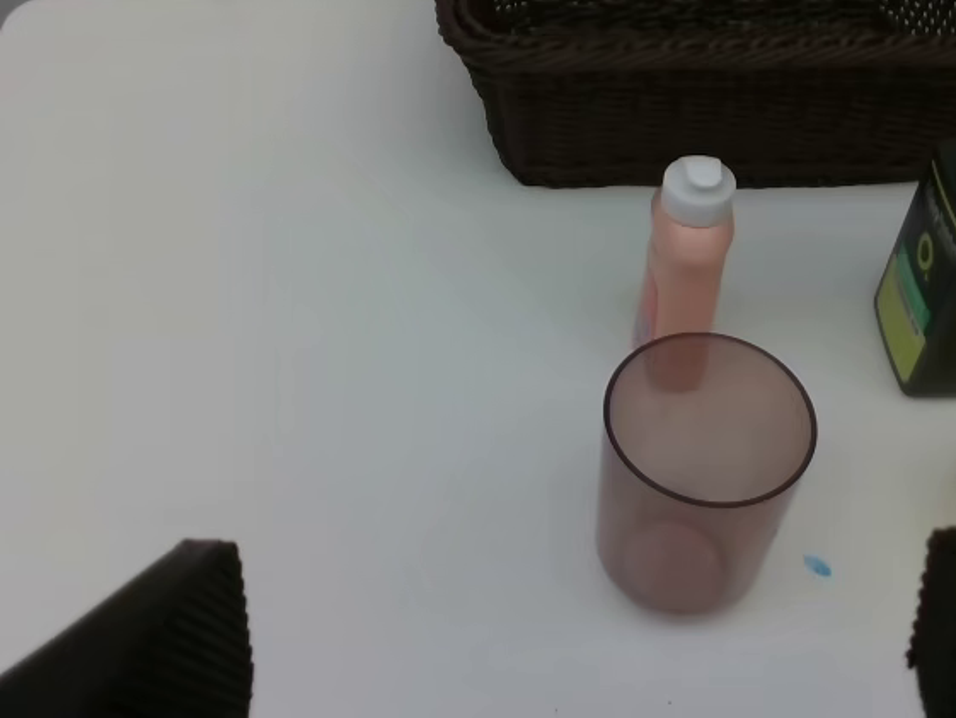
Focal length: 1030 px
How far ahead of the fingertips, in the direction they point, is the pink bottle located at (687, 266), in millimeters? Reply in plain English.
Only counting the approach direction, the pink bottle located at (687, 266) is forward of the fingertip plane by 275 millimeters.

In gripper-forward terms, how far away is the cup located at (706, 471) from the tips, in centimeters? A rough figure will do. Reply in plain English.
The gripper's remaining advance to be level with the cup located at (706, 471) is 22 centimeters.

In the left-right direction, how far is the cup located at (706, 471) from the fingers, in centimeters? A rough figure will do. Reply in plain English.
The lateral shift required before the jaws line up with the cup located at (706, 471) is 5 centimeters right.

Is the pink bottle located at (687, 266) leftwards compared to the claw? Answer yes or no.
No

